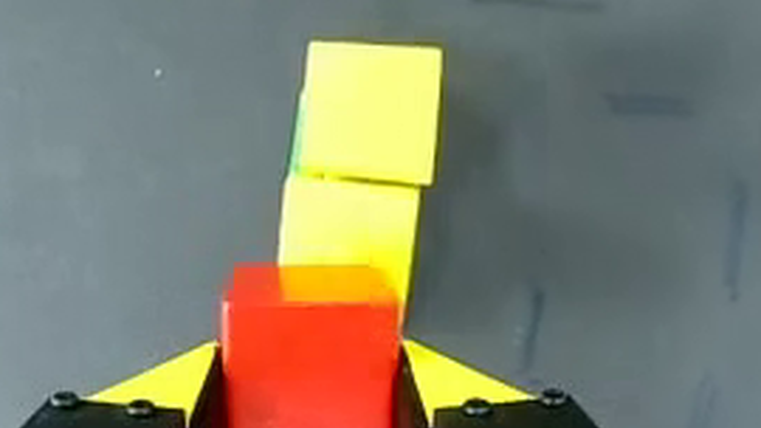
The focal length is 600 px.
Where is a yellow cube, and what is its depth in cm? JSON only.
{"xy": [373, 97], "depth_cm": 13.3}
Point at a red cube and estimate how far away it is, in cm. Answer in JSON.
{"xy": [308, 336], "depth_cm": 9.3}
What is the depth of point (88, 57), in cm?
24.6
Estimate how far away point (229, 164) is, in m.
0.23
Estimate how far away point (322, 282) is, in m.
0.11
